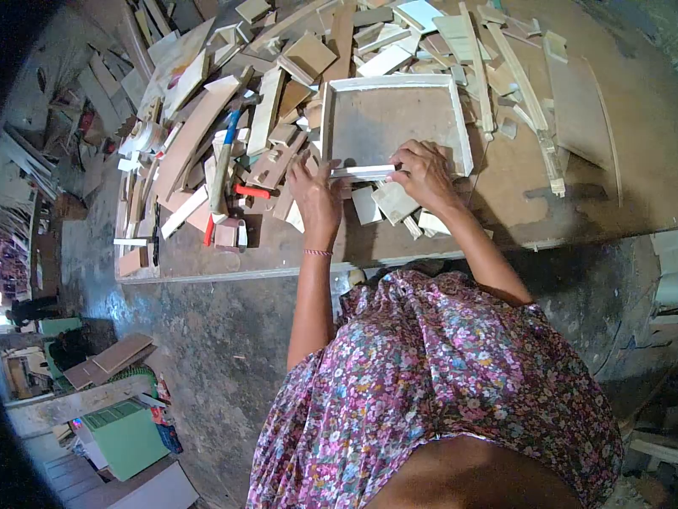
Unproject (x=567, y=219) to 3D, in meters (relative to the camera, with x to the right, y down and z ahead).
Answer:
(0.453, -0.071, 0.368)

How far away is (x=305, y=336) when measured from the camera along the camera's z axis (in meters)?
0.37

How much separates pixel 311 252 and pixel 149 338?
9.105 ft

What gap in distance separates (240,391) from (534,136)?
7.015 feet

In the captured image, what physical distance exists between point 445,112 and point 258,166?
1.231 feet

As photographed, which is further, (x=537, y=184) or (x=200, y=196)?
(x=200, y=196)

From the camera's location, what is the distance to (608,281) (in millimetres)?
1010

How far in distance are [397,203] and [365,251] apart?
0.342 ft

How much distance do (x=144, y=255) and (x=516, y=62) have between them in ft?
3.89

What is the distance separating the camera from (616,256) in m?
0.98

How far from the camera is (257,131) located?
1.642ft

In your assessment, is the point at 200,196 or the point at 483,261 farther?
the point at 200,196

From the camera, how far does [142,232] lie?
2.325 ft

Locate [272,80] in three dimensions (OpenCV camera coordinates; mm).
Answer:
(-169, -403, 498)

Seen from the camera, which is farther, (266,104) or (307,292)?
(266,104)

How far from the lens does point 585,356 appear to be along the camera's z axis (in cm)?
97.4

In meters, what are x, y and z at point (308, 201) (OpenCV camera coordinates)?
(-0.043, -0.073, 0.355)

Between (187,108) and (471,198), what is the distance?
82.5cm

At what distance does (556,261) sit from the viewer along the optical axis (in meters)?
1.10

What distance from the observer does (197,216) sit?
562 mm

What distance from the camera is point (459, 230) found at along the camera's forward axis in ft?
1.06
